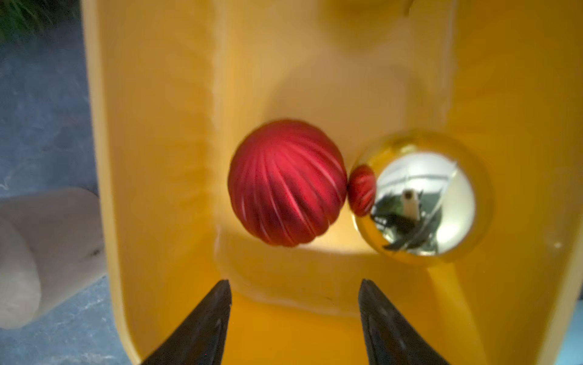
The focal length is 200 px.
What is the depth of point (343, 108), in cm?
12.5
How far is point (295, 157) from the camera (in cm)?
8.4
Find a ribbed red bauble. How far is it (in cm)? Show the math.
Location: (287, 182)
Edge pixels: (229, 195), (345, 169)
Span in the image = sqrt((345 - 229)^2 + (195 - 169)^2) = 119 px
Real span: about 5.3 cm
Distance = focal length * real span / span in the image = 200 * 5.3 / 119 = 8.9 cm
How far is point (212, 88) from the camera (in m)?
0.14
